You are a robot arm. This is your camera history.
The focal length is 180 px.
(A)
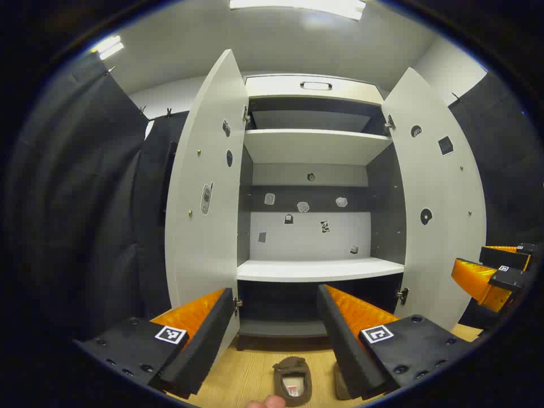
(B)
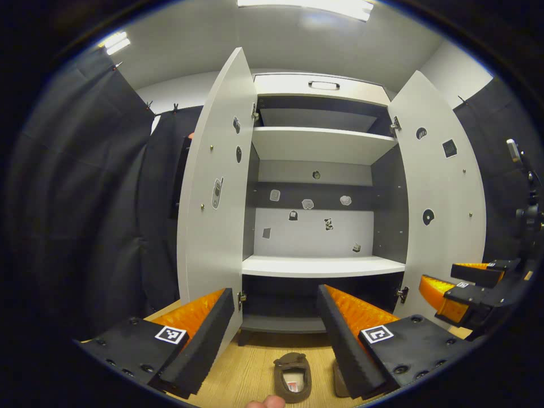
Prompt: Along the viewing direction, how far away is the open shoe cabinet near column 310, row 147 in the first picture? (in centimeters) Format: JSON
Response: {"result_cm": 61.4}

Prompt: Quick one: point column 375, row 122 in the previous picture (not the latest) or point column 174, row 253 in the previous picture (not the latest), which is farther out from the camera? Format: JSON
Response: {"result": "point column 375, row 122 in the previous picture (not the latest)"}

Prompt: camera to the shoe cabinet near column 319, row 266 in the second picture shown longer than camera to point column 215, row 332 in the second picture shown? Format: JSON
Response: {"result": true}

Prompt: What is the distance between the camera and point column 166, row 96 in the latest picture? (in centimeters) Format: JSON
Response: {"result_cm": 113.2}

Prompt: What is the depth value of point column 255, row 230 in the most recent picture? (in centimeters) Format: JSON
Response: {"result_cm": 74.9}

